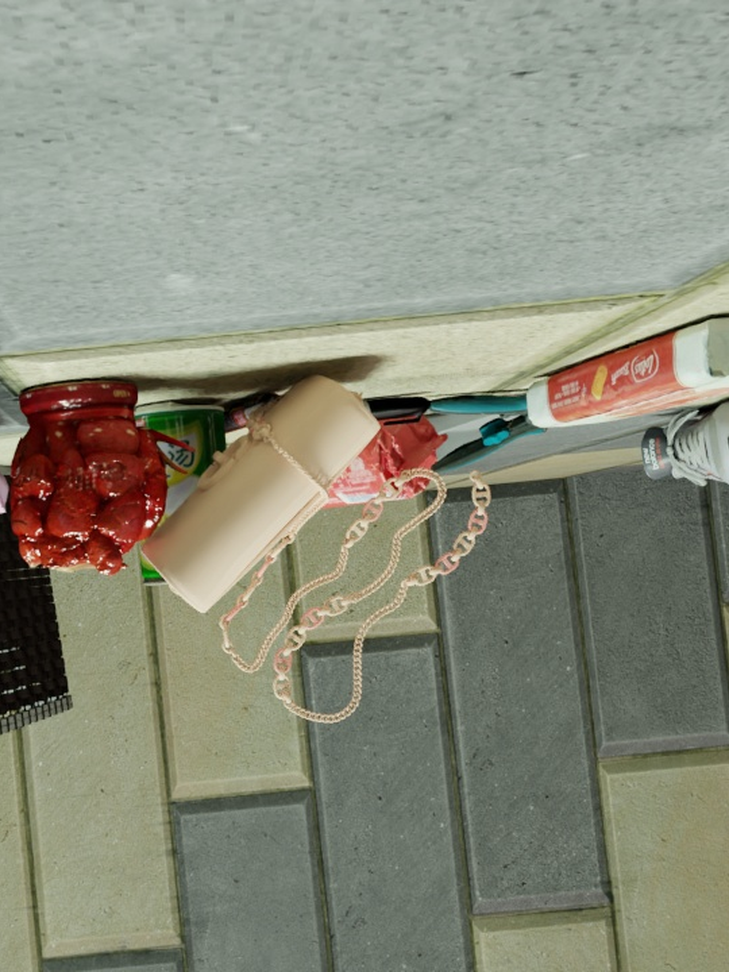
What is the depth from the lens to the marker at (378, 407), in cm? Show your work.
Edges: (226, 412), (431, 404)
Real size across the line of sight ≈ 15.4 cm
Apparent size = √((431 - 226)² + (412 - 404)²) = 205 px
Focal length ≈ 1240 px
Distance from the camera = focal length · real size / apparent size = 1240 · 15.4 / 205 = 93.2 cm
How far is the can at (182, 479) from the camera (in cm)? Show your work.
Edges: (160, 402), (162, 583)
Real size across the line of sight ≈ 12.3 cm
Apparent size = √((162 - 160)² + (583 - 402)²) = 181 px
Distance from the camera = focal length · real size / apparent size = 1240 · 12.3 / 181 = 84.3 cm
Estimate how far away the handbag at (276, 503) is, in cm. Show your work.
Edges: (428, 421), (229, 661)
Real size across the line of sight ≈ 19.0 cm
Apparent size = √((428 - 229)² + (661 - 421)²) = 312 px
Distance from the camera = focal length · real size / apparent size = 1240 · 19.0 / 312 = 75.5 cm
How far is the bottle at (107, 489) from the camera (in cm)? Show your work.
Edges: (104, 379), (104, 574)
Real size across the line of sight ≈ 11.5 cm
Apparent size = 574 - 379 = 195 px
Distance from the camera = focal length · real size / apparent size = 1240 · 11.5 / 195 = 73.1 cm
